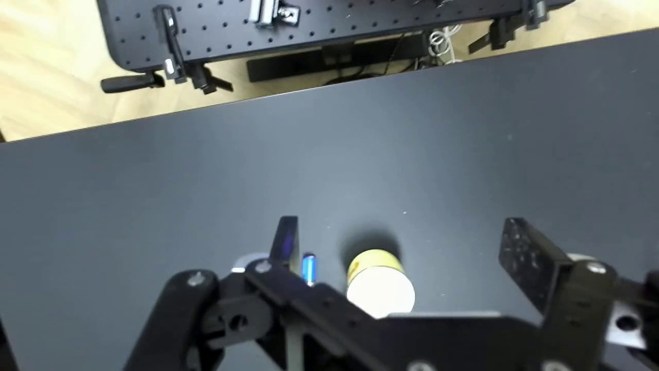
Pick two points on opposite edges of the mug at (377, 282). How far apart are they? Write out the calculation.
Physical span ~ 8.5 cm
Edge pixels: (346, 289), (407, 277)
Span in pixels = sqrt((407 - 346)**2 + (289 - 277)**2) = 62 px
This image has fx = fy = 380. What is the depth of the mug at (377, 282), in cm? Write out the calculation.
Depth = focal length * physical span / span in pixels = 380 * 8.5 / 62 = 52.1 cm
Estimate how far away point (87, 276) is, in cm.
61.5
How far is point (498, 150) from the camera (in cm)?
57.1
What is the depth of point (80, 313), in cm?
62.7
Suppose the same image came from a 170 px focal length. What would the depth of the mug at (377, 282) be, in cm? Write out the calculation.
Depth = focal length * physical span / span in pixels = 170 * 8.5 / 62 = 23.3 cm
